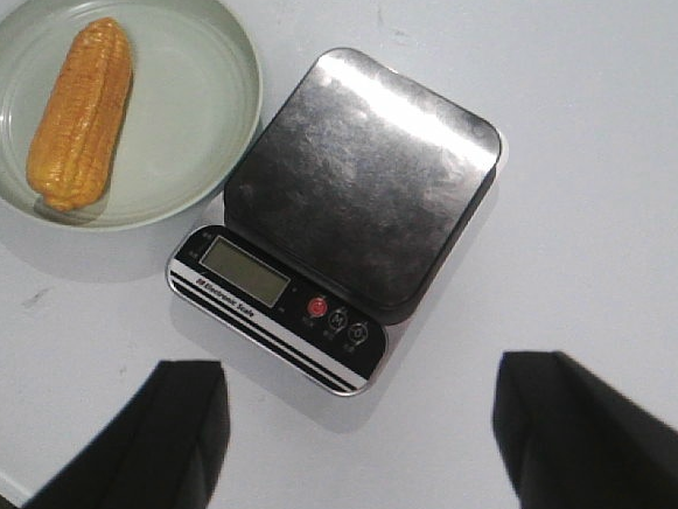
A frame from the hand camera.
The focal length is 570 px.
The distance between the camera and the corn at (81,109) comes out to thirty-six centimetres.
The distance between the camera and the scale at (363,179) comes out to thirty-five centimetres.
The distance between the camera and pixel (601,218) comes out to thirty-nine centimetres.
